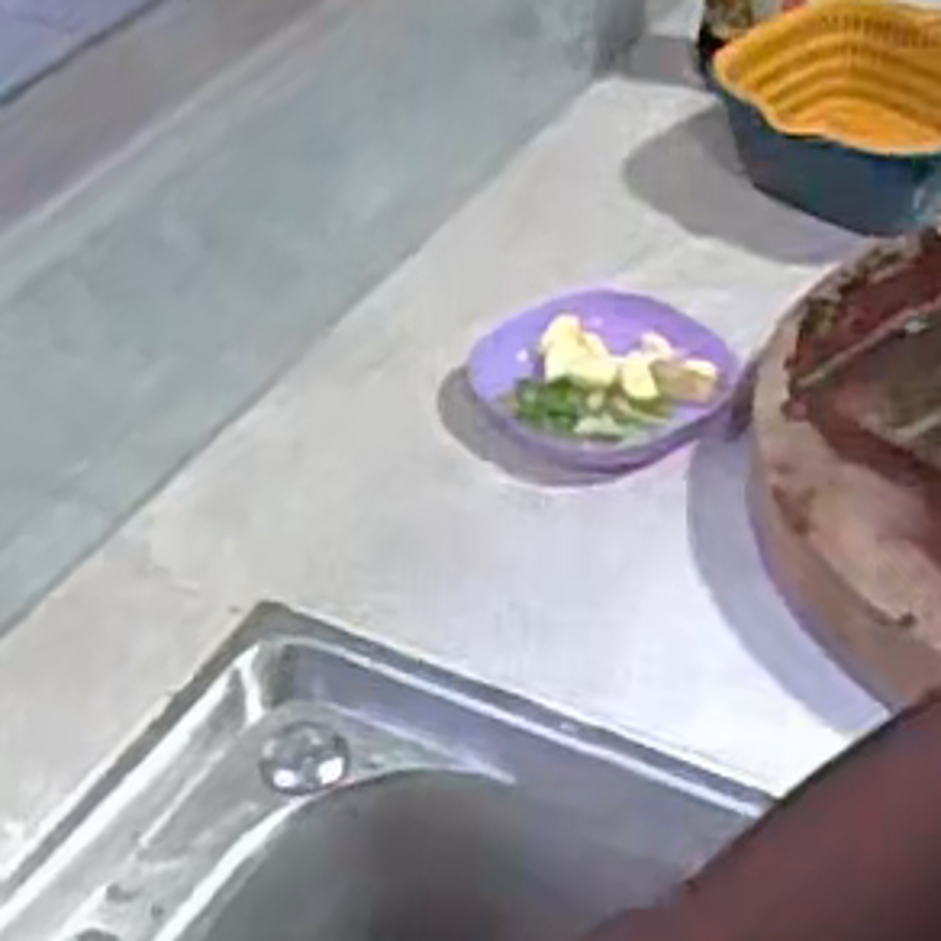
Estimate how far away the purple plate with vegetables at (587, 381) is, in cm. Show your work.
Edges: (463, 372), (743, 372)
Physical span ≈ 14.4 cm
Apparent span = 743 - 463 = 280 px
Focal length ≈ 1960 px
Depth = focal length * physical span / apparent span = 1960 * 14.4 / 280 = 100.8 cm
